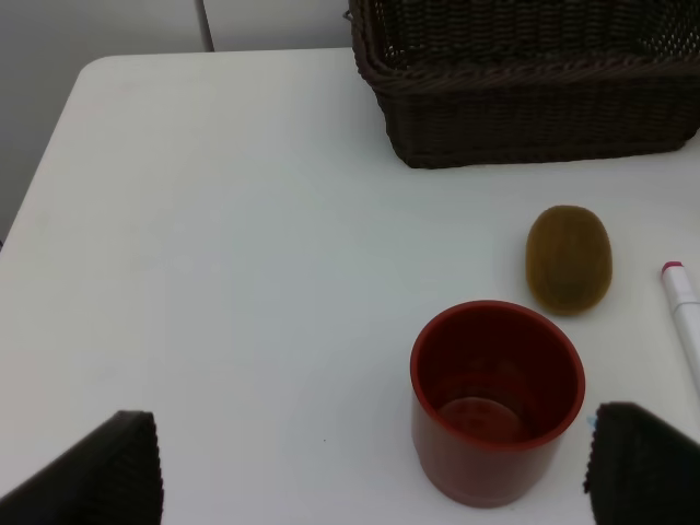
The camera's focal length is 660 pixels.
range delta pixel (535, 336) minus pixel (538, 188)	-181 millimeters
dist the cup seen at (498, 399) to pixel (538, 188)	207 millimeters
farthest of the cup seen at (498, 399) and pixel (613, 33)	pixel (613, 33)
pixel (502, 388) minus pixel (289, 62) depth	-267 millimeters
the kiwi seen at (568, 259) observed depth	439 millimeters
